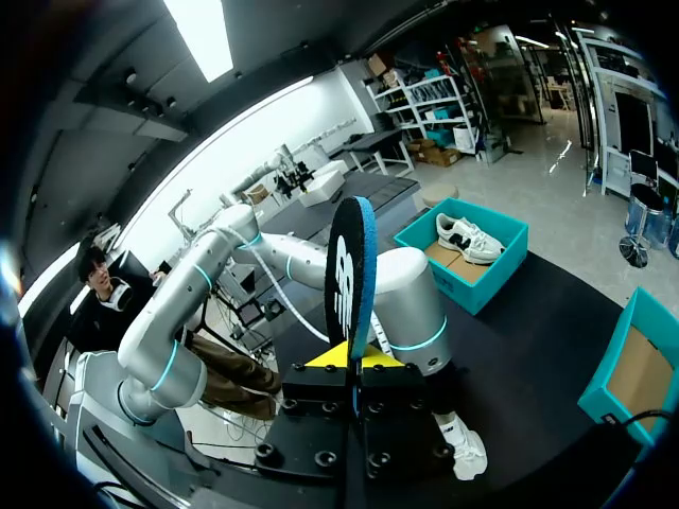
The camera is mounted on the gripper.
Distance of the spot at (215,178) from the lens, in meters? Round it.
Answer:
3.68 m
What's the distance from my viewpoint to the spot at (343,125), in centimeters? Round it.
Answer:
349 cm
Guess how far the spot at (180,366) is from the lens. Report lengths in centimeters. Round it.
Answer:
26 cm
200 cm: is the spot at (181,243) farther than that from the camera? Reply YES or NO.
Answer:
YES
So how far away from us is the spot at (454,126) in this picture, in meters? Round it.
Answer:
3.05 m
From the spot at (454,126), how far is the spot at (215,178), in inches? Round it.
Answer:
183 in
